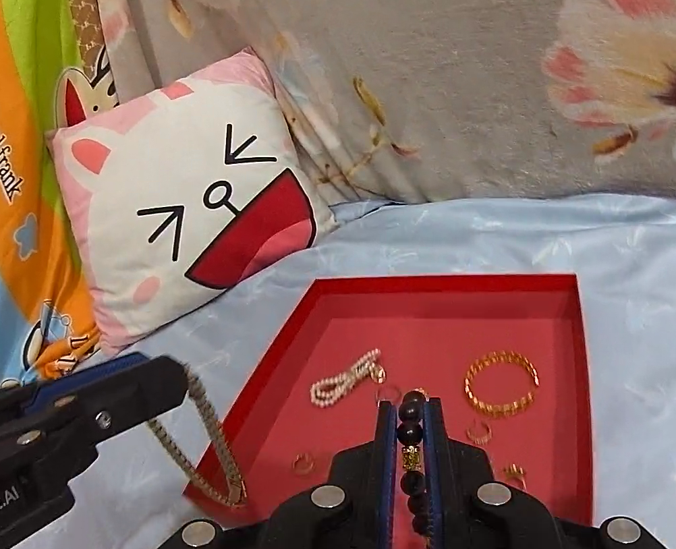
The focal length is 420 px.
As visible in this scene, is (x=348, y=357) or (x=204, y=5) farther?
(x=204, y=5)

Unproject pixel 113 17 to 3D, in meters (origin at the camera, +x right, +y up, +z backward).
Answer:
(-0.376, 0.410, -0.502)

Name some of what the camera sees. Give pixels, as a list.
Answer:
- gold bangle (501,383)
- dark bead bracelet (411,432)

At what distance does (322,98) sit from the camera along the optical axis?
536 millimetres

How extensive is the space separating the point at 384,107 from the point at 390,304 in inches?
10.12

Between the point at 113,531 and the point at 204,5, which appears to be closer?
the point at 113,531

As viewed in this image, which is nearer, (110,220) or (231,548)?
(231,548)

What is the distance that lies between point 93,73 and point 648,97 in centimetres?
75.3

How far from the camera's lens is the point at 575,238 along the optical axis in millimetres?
372

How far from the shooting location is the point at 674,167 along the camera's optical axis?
0.33 metres

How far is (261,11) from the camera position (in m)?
0.49

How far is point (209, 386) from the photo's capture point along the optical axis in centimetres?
39.4

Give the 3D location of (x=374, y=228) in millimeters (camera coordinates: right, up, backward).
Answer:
(45, 59, -530)

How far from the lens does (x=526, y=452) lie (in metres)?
0.24

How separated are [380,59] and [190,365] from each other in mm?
404

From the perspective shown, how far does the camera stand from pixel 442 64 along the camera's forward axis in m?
0.41

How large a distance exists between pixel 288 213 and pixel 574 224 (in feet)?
1.14

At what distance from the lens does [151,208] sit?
0.48 metres
